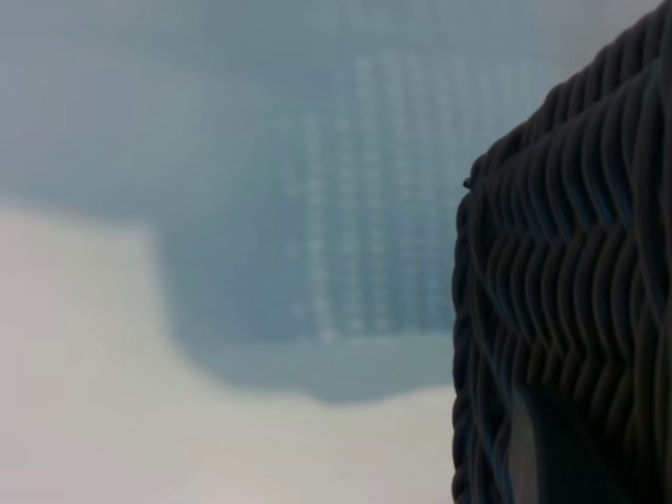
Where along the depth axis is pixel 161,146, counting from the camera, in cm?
approximately 19.3 cm
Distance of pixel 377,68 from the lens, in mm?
approximately 222 mm
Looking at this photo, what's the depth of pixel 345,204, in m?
approximately 0.218 m
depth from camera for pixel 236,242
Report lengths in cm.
approximately 20.2 cm
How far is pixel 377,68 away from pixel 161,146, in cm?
approximately 9.1 cm
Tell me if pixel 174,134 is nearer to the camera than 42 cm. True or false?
true
